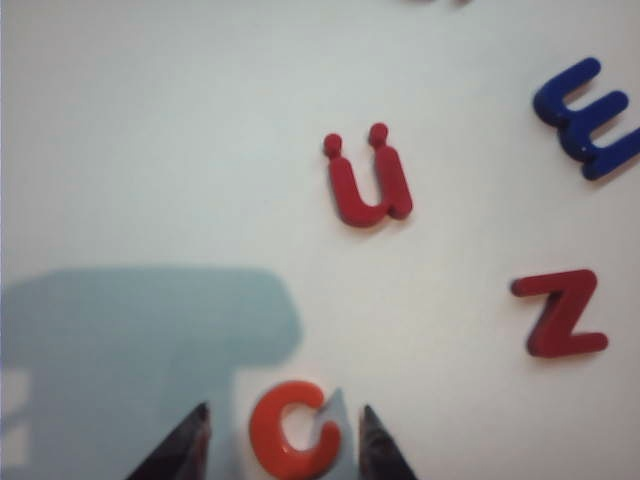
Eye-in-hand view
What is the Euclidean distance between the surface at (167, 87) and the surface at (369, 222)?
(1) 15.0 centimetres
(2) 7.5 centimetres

2

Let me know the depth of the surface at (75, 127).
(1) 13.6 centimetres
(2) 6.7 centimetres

1

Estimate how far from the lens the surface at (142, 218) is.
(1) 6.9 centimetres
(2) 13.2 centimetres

2

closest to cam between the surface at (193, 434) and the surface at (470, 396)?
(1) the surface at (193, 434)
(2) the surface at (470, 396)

1

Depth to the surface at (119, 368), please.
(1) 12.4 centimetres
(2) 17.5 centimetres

1

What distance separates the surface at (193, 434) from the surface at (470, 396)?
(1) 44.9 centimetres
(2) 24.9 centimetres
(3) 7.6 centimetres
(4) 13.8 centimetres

3

